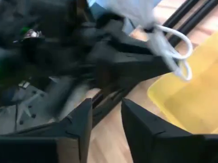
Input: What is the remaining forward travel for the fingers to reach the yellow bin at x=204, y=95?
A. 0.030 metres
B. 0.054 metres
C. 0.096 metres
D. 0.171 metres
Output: D. 0.171 metres
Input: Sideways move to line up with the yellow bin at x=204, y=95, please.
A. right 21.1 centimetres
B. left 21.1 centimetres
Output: A. right 21.1 centimetres
